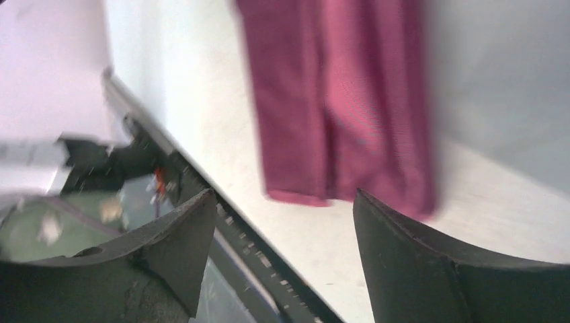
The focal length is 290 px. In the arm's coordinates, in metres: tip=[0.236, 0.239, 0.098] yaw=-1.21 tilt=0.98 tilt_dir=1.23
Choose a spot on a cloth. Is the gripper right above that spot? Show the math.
Cloth: at (335, 54)
Spot straight below the gripper: (372, 161)
Error right in the image: about -0.034 m
Error up in the image: about 0.071 m
Image right, in the arm's axes = (cos(yaw), sin(yaw)) = (cos(-1.21), sin(-1.21)) = (0.353, -0.936)
Image up, in the arm's axes = (-sin(yaw), cos(yaw)) = (0.936, 0.353)
Move = error right * image right + error up * image up = -0.034 * (0.353, -0.936) + 0.071 * (0.936, 0.353) = (0.054, 0.057) m
New position = tip + move = (0.236, 0.239) + (0.054, 0.057) = (0.290, 0.296) m
Length of the move = sqrt(0.054^2 + 0.057^2) = 0.079 m
Lined up (within 0.02 m)? 0.079 >= 0.02, so no
